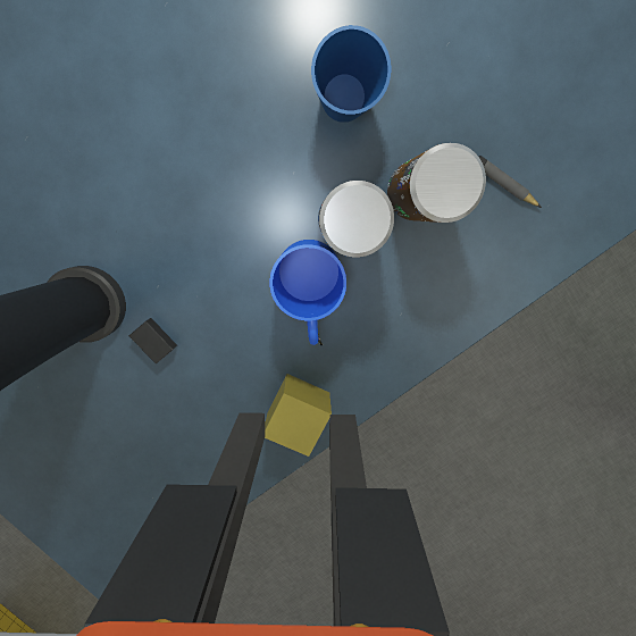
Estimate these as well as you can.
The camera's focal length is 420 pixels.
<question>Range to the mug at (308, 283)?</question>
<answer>496mm</answer>
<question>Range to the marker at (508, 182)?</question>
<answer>462mm</answer>
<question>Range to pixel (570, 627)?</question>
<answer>1682mm</answer>
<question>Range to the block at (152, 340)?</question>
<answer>496mm</answer>
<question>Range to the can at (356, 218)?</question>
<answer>364mm</answer>
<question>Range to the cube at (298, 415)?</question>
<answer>476mm</answer>
